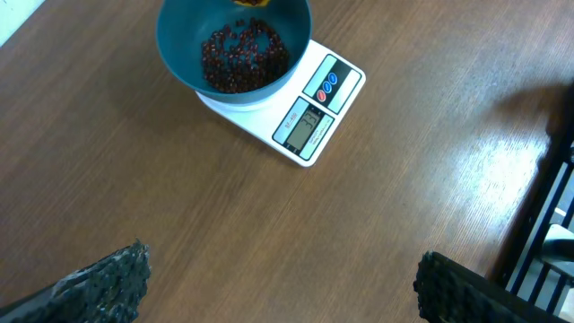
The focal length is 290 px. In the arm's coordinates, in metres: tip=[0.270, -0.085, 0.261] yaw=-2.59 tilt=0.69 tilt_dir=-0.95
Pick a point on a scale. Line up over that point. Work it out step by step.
Scale: at (308, 113)
Where the gripper would land: (298, 240)
Offset right in the image ≈ 0.014 m
Offset up in the image ≈ 0.160 m
Image right, in the arm's axes = (cos(yaw), sin(yaw)) = (cos(-2.59), sin(-2.59)) = (-0.852, -0.524)
Image up, in the arm's axes = (-sin(yaw), cos(yaw)) = (0.524, -0.852)
Move = offset right · image right + offset up · image up = 0.014 · (-0.852, -0.524) + 0.160 · (0.524, -0.852) = (0.072, -0.144) m
Goal = tip + move = (0.270, -0.085) + (0.072, -0.144) = (0.342, -0.229) m
Distance to move = √(0.072² + (-0.144)²) = 0.161 m
Lined up before the move (within 0.02 m)? 0.161 ≥ 0.02, so no
